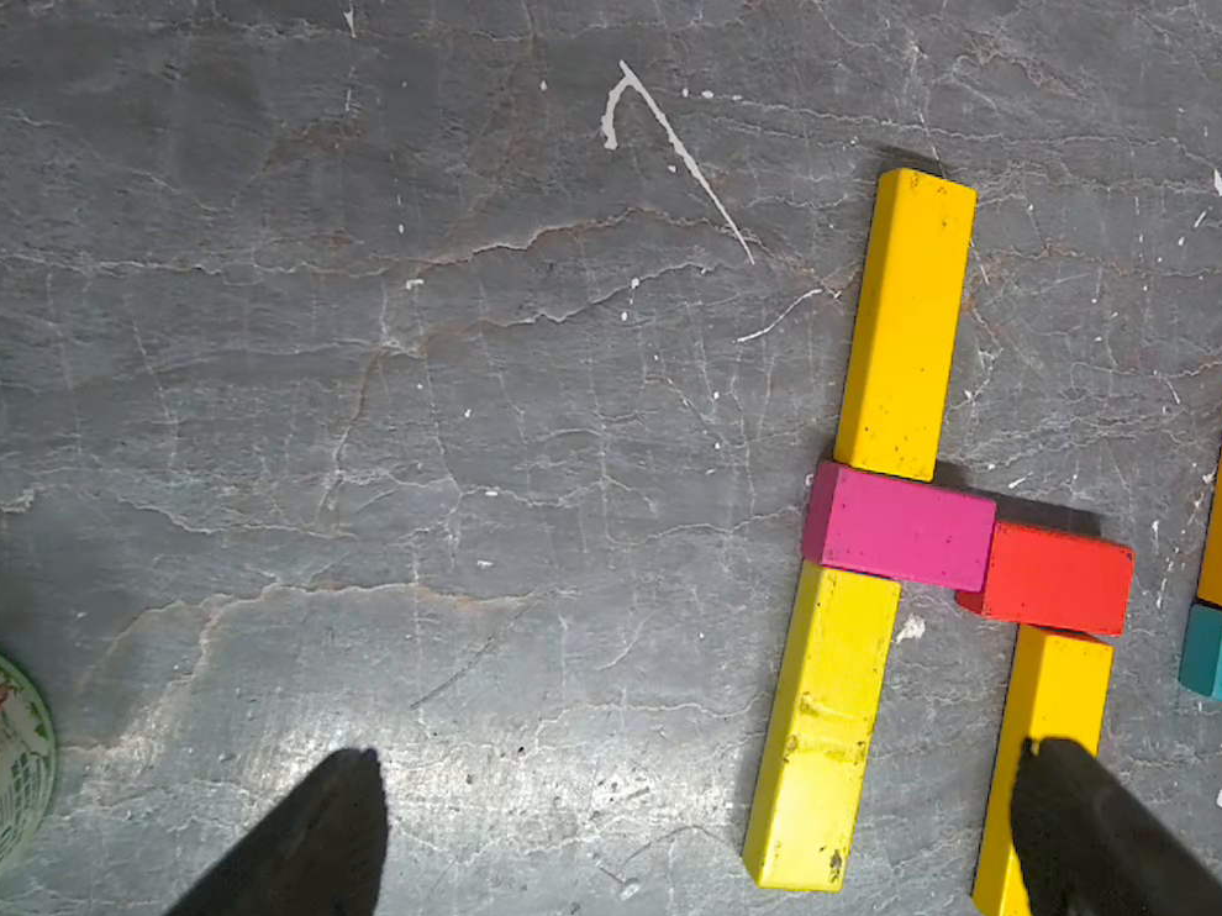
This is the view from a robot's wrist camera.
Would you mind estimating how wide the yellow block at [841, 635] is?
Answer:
0.032m
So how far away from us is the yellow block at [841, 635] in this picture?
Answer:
Around 0.253m.
